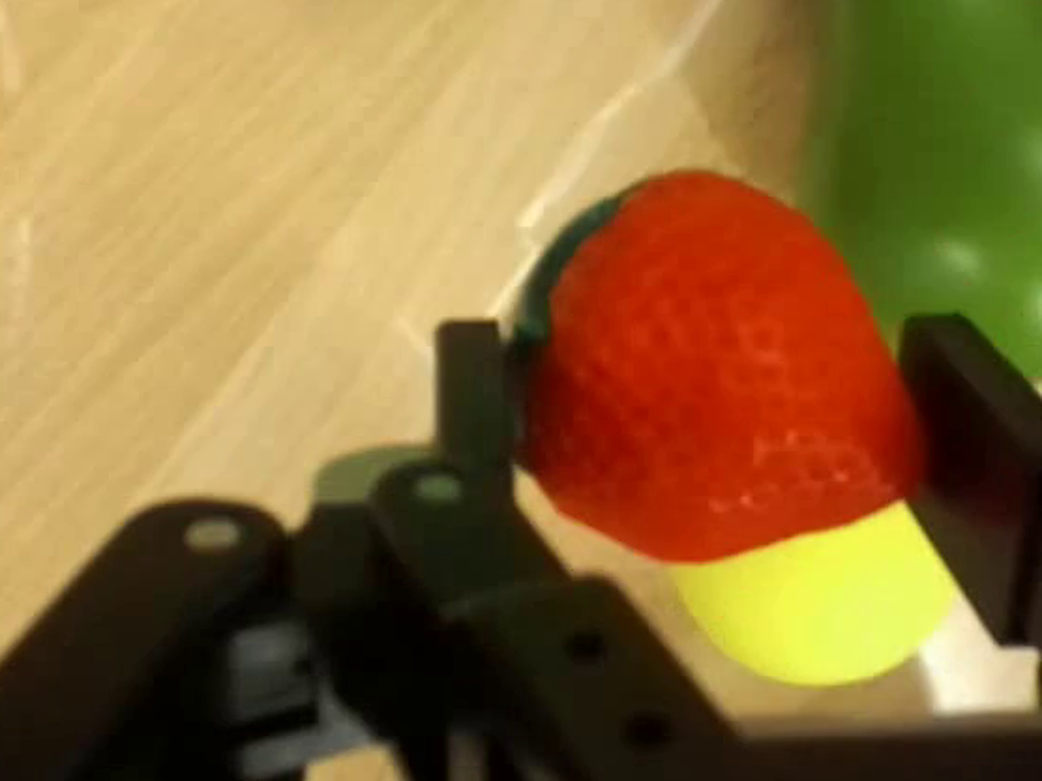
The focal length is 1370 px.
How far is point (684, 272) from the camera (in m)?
0.15
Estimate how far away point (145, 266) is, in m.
0.26
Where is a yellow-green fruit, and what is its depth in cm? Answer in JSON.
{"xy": [818, 607], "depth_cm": 25.2}
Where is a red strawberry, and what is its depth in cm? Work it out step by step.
Pixel: (726, 433)
Edge pixels: (622, 200), (764, 544)
Size in pixels = √((764 − 622)² + (544 − 200)²) = 372 px
Physical size ≈ 4.3 cm
Depth = focal length × physical size / size in pixels = 1370 × 4.3 / 372 = 15.8 cm
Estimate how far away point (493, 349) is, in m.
0.16
